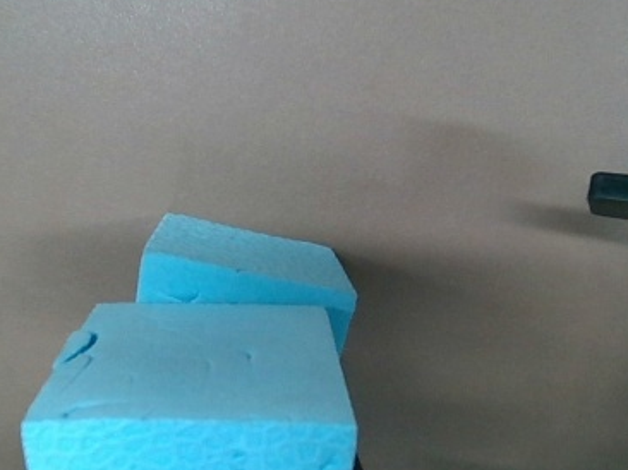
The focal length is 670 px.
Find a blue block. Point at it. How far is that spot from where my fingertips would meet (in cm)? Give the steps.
Where the fingertips would meet: pixel (203, 452), depth ≈ 16.4 cm
Blue block: pixel (193, 434), depth ≈ 11.8 cm
Forward = object depth - fingertip depth = 11.8 - 16.4 = -4.6 cm
Right of the fingertips ≈ 0.1 cm
Down from the fingertips ≈ -2.1 cm
Distance = √(forward² + right² + down²) = √((-4.6)² + 0.1² + (-2.1)²) = 5.1 cm
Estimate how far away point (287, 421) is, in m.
0.118
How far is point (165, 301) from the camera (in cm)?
17.5
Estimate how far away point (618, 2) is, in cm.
22.3
